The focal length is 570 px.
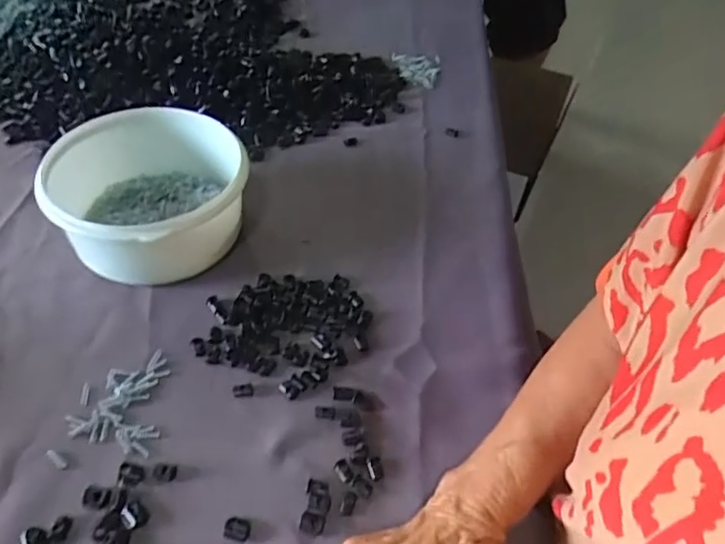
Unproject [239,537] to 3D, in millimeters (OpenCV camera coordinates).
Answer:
(-74, 159, 335)

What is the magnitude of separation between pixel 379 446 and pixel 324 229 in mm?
213

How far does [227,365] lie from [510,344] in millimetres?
219

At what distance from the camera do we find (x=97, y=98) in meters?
0.576

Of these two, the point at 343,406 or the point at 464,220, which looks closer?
the point at 343,406

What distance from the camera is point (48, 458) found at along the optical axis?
35.5cm

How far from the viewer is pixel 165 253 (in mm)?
428

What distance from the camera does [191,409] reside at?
39.0 centimetres

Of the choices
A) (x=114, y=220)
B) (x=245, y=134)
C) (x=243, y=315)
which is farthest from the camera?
(x=245, y=134)

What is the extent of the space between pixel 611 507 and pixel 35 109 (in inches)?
24.40

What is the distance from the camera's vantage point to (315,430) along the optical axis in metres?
0.387

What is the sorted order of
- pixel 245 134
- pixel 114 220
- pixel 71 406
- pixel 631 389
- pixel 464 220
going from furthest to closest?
pixel 245 134, pixel 464 220, pixel 114 220, pixel 71 406, pixel 631 389

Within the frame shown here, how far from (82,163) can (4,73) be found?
0.717ft

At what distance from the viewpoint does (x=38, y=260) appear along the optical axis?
46.3 cm

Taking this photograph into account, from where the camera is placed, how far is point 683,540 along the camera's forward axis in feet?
0.659

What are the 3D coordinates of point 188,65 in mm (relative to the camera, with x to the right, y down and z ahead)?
(-190, -224, 606)

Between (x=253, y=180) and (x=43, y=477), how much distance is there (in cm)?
31.9

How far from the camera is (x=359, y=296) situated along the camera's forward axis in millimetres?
470

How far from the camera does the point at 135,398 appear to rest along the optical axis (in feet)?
1.280

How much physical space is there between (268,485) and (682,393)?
0.245 meters

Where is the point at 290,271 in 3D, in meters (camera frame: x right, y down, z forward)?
(-0.062, 0.000, 0.482)

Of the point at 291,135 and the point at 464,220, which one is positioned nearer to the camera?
the point at 464,220
